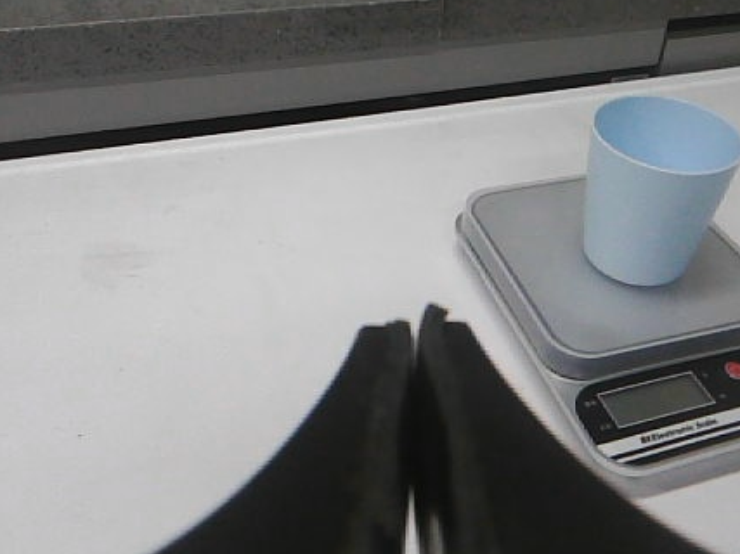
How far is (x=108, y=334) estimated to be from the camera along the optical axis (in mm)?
473

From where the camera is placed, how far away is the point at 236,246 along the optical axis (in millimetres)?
532

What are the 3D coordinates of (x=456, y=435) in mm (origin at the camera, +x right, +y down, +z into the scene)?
(9, 16, 90)

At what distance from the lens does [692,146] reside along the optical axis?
0.441m

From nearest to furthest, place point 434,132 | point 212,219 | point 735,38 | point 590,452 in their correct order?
point 590,452 → point 212,219 → point 434,132 → point 735,38

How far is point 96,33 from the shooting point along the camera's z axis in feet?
1.803

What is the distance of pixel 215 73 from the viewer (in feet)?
1.983

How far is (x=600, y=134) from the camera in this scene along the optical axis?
0.419 meters

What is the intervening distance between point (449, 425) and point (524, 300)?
0.364m

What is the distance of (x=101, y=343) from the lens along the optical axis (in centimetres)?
46.7

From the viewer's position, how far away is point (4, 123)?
0.586 m

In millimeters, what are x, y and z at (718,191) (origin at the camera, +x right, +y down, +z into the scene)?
(172, -42, 411)

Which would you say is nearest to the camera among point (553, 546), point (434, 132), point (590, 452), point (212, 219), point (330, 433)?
point (553, 546)

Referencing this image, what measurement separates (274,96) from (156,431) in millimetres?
295

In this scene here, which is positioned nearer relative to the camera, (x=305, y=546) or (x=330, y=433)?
(x=305, y=546)

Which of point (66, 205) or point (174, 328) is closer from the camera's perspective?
point (174, 328)

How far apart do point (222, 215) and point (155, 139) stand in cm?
11.3

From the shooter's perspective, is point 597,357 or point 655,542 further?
point 597,357

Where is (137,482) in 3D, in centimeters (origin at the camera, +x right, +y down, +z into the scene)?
(-10.4, 9.1, 40.3)

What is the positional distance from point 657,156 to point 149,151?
1.155 feet

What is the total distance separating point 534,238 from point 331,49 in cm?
22.1

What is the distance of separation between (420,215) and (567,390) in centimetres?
17.9

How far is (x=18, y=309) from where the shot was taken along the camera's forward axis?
48.6 centimetres
